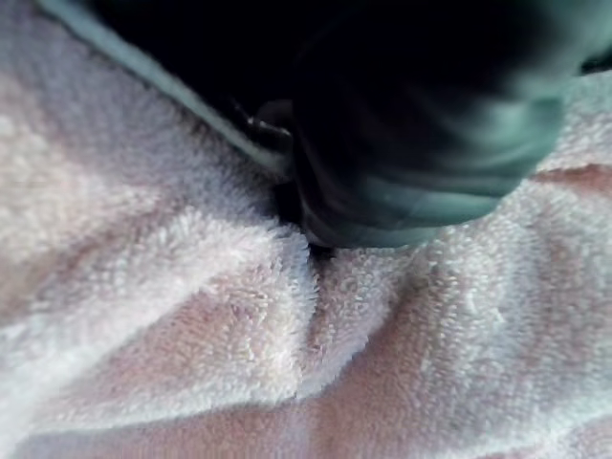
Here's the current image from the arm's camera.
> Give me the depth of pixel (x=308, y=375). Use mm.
Depth: 83 millimeters.
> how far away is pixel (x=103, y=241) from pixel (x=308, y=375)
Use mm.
They're about 64 millimeters apart.
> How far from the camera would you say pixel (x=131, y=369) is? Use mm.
Roughly 79 millimeters.
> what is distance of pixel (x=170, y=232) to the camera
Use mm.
The depth is 73 millimeters.
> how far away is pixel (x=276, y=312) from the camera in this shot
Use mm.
Approximately 75 millimeters.
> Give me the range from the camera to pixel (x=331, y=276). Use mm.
Depth: 79 millimeters.
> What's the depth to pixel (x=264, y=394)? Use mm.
It's 84 millimeters away.
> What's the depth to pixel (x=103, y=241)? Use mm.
Around 71 millimeters.
